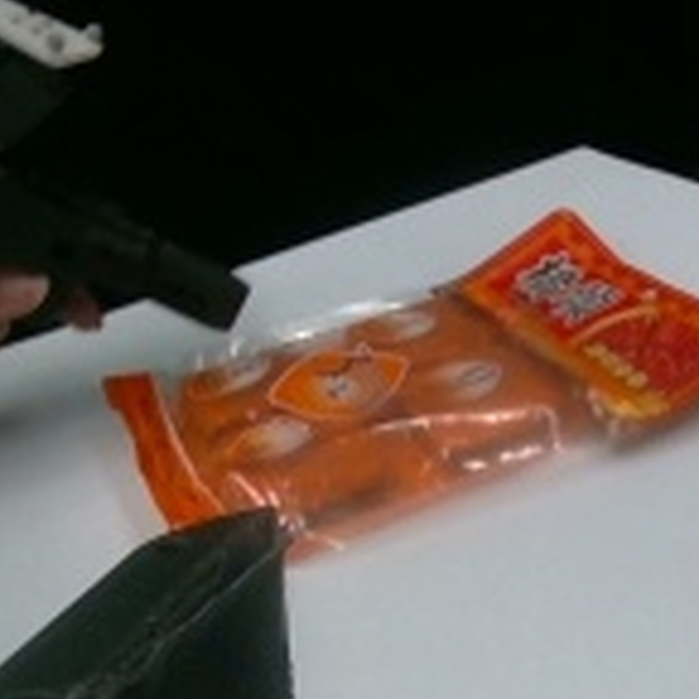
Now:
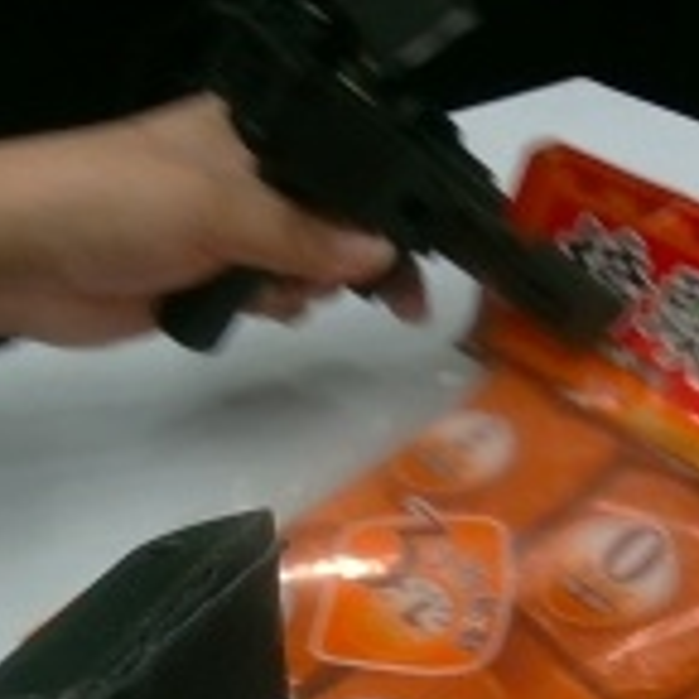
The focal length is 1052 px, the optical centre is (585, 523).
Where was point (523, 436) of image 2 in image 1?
moved
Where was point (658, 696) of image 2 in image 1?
moved
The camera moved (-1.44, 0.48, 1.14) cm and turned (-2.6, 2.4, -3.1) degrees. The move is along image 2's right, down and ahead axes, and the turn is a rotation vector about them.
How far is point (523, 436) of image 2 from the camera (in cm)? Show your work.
Match in image 1: it moved, so can't triangulate
Depth ~ 33.3 cm
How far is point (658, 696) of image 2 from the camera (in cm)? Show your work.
Match in image 1: it moved, so can't triangulate
Depth ~ 26.8 cm
